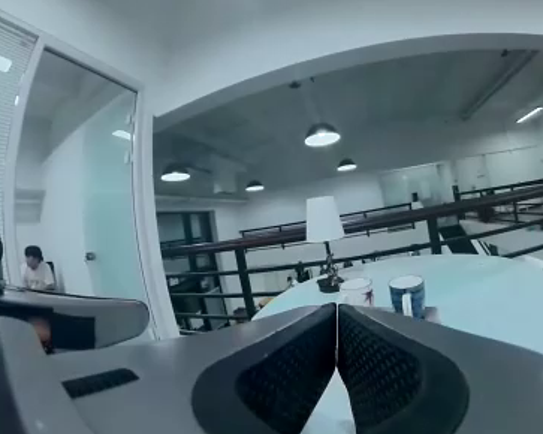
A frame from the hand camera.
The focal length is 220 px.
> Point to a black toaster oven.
The camera can't see the black toaster oven from here.
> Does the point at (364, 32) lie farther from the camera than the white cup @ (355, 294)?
Yes
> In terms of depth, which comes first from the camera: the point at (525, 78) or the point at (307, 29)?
The point at (307, 29)
